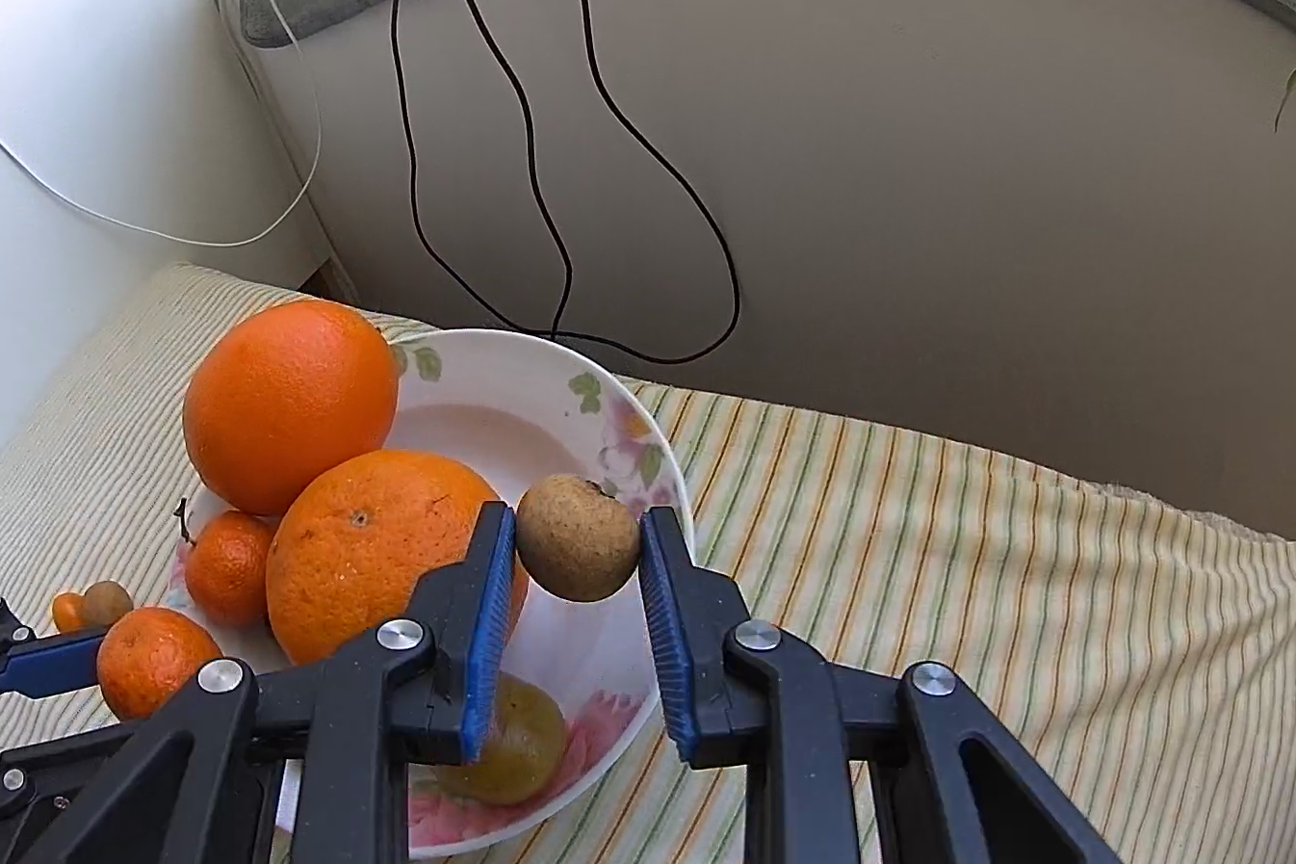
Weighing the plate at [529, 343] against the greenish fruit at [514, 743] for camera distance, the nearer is the greenish fruit.
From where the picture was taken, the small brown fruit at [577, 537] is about 10.9 cm away.
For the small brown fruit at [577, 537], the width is 2.7 cm.
